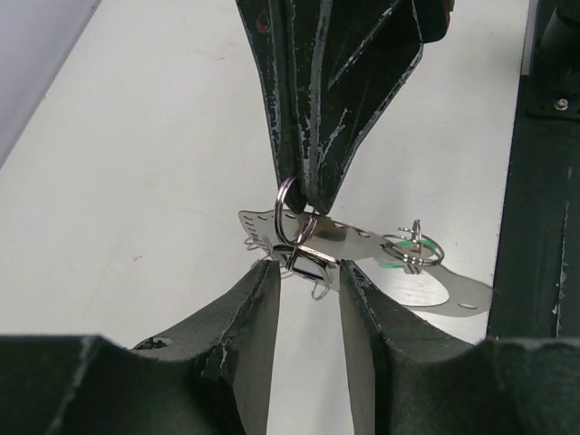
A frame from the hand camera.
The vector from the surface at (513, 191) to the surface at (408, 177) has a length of 0.115 m.
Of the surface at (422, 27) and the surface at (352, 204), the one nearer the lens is the surface at (422, 27).
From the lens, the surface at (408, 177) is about 0.456 m away.
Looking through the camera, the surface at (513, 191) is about 0.419 m away.
